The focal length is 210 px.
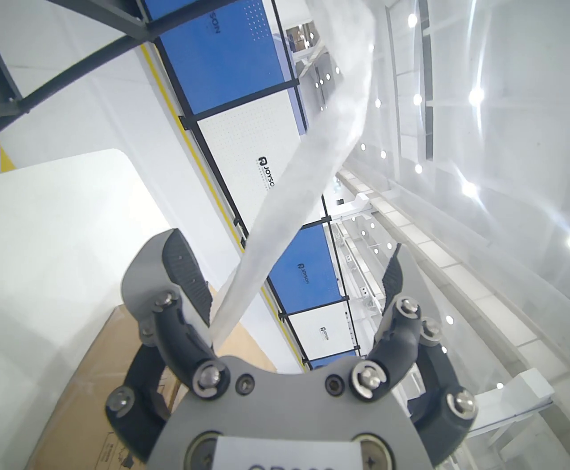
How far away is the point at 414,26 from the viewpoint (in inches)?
135.18

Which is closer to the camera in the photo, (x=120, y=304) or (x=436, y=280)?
(x=120, y=304)

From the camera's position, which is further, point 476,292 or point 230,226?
point 476,292

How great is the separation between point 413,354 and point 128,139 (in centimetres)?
171.0

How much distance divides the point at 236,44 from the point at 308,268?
254.7 centimetres

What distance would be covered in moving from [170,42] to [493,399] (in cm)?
666.9

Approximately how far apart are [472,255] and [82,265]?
576.0 centimetres

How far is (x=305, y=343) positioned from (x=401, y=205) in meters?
4.648

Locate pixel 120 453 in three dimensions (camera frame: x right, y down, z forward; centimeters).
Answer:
(-14.0, 18.0, 15.6)

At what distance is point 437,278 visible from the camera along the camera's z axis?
498.1 cm

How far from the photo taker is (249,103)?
1.973 metres

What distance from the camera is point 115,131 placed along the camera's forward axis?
1.176 meters

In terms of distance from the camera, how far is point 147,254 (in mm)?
87

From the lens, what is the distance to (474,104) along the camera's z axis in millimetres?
3297

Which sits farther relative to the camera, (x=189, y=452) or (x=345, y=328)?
(x=345, y=328)

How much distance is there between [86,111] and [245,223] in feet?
5.726

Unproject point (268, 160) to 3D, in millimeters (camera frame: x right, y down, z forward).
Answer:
(-224, -793, 2245)

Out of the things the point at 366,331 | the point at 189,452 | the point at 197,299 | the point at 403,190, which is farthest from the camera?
the point at 403,190

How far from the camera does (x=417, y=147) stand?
4.791 meters

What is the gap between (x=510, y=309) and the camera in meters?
3.536

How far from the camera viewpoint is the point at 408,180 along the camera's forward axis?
18.398 ft

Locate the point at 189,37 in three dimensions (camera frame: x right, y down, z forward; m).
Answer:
(-0.865, -1.694, 1.706)

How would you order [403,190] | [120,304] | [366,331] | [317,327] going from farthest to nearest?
[403,190], [366,331], [317,327], [120,304]
